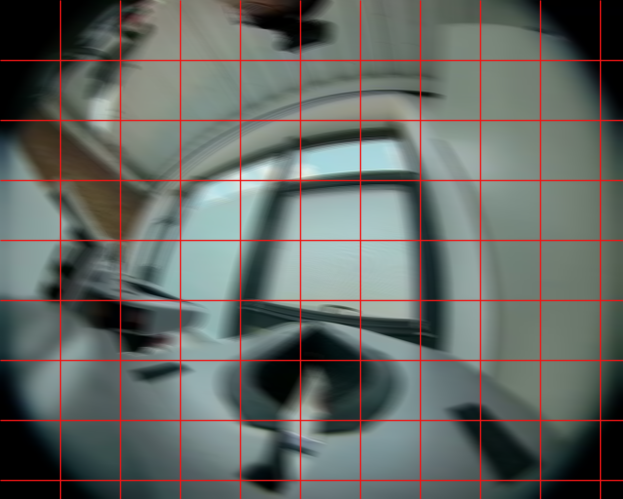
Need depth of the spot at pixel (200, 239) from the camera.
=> 124.0 centimeters.
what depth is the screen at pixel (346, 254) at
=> 75.4 centimeters.
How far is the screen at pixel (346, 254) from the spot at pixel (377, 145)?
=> 103.5 centimeters.
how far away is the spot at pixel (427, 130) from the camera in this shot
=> 47.6 centimeters.
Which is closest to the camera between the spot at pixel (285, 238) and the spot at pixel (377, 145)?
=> The spot at pixel (285, 238).
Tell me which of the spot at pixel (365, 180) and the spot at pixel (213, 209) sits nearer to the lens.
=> The spot at pixel (365, 180).
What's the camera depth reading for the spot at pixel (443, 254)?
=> 48.2 centimeters.
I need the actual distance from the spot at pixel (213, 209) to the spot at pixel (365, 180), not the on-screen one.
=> 149.5 centimeters.
